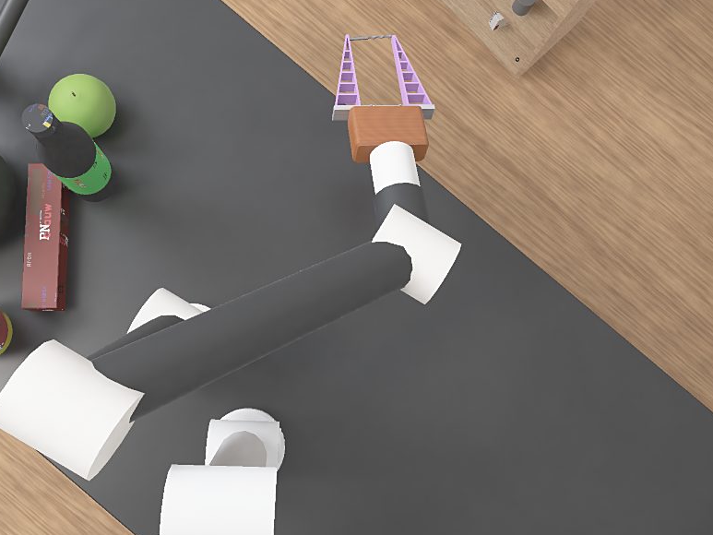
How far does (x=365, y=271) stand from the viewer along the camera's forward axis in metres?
0.695

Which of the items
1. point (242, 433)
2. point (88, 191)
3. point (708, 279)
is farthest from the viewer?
point (708, 279)

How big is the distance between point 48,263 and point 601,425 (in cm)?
74.4

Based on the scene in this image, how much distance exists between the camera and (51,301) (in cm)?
91.0

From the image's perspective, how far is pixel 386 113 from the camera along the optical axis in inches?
32.72

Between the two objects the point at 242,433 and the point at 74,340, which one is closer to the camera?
the point at 242,433

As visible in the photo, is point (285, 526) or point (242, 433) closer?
point (242, 433)

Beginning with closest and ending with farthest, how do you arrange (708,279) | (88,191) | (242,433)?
(242,433) → (88,191) → (708,279)

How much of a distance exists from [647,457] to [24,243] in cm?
85.0

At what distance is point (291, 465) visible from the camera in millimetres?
944

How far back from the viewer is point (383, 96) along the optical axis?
190.4 centimetres

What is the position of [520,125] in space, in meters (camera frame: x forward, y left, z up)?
(1.929, -0.426, 0.368)

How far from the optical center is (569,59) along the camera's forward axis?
6.468 ft

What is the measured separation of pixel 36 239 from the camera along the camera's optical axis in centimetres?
92.0

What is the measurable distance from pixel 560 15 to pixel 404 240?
43.78 inches

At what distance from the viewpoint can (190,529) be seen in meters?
0.516

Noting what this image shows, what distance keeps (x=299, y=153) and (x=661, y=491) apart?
0.662 m

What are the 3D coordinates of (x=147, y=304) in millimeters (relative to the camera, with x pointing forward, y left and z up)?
(770, 217, -39)

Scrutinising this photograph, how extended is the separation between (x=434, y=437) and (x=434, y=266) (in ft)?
1.076

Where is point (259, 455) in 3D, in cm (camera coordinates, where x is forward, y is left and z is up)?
(73.2, 9.6, -18.5)

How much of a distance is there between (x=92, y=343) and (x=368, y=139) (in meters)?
0.441

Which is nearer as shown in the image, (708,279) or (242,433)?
(242,433)

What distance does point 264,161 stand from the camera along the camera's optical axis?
1001mm
